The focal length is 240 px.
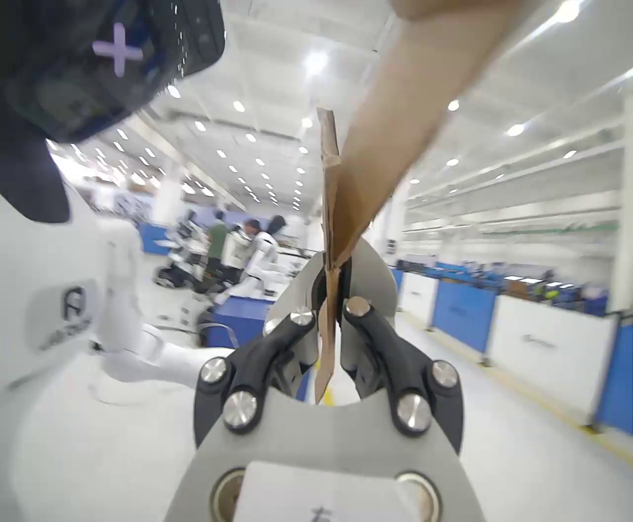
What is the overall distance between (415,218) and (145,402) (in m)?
6.798

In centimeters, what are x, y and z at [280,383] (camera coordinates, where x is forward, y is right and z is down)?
(7.3, -1.4, 4.3)

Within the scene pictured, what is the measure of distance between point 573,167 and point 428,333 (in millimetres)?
3907

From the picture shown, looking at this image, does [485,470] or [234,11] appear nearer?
[485,470]

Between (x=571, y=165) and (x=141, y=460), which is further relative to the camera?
(x=571, y=165)

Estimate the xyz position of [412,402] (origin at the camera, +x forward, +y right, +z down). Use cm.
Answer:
(6.0, 2.2, 4.0)

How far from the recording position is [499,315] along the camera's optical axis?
135.01 inches

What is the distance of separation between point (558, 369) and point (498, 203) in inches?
147.53

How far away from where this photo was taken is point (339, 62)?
3542mm

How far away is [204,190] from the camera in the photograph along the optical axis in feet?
21.189

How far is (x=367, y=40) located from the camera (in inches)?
127.52

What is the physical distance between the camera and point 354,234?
3.59 inches

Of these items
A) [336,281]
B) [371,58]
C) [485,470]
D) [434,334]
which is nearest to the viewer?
[336,281]

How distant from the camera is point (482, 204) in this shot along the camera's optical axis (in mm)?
5527

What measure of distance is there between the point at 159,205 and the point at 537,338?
7.914m

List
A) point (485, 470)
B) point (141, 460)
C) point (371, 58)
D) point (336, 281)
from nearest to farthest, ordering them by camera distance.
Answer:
point (336, 281)
point (141, 460)
point (485, 470)
point (371, 58)

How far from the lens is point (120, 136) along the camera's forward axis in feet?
16.264

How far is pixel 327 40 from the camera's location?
322.4 cm

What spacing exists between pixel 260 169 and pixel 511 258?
6433 millimetres

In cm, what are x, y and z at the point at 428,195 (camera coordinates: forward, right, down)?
(631.9, 273.7, -136.3)

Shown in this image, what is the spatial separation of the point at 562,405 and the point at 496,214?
4091 millimetres

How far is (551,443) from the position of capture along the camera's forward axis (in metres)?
1.852
